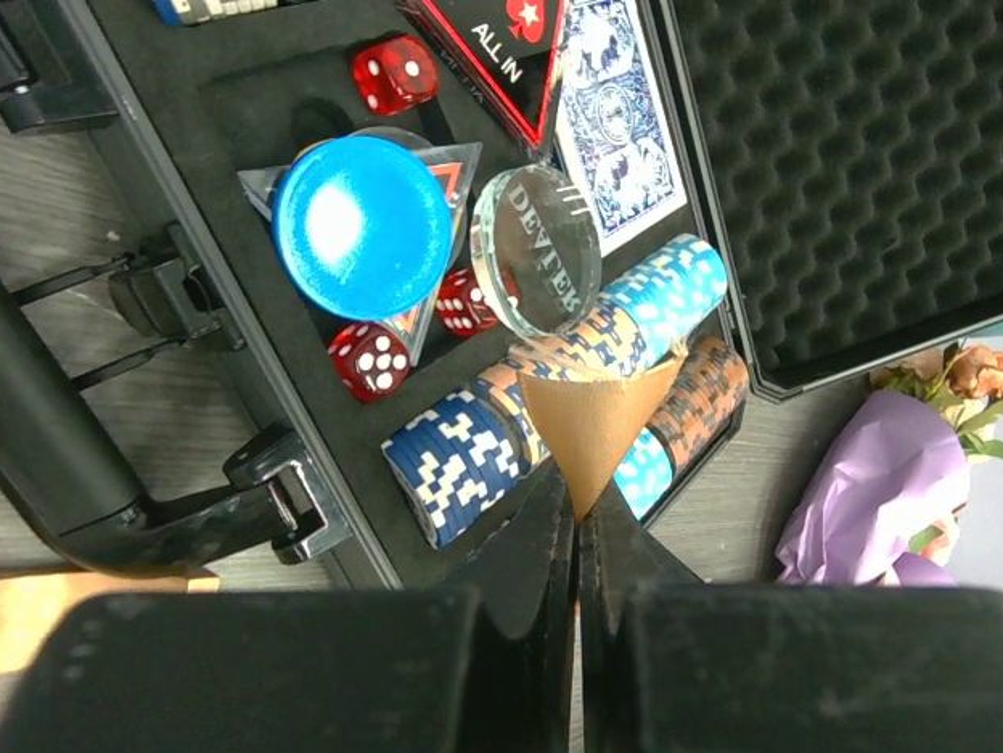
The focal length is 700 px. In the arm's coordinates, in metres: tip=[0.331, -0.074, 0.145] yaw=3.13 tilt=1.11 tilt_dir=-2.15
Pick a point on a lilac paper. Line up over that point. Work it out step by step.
Lilac paper: at (891, 478)
Spot straight below the gripper: (379, 448)
Offset right in the picture: about 0.382 m
Offset up in the picture: about -0.048 m
Picture right, in the arm's axes = (cos(yaw), sin(yaw)) = (cos(3.13), sin(3.13)) = (-1.000, 0.012)
Picture up, in the arm's axes = (-sin(yaw), cos(yaw)) = (-0.012, -1.000)
Move = offset right * picture right + offset up * picture up = 0.382 * (-1.000, 0.012) + (-0.048) * (-0.012, -1.000) = (-0.381, 0.053) m
Goal = tip + move = (0.331, -0.074) + (-0.381, 0.053) = (-0.050, -0.021) m
Length of the move = sqrt((-0.381)^2 + 0.053^2) = 0.385 m
Lined up to begin with (within 0.02 m)? 0.385 >= 0.02, so no
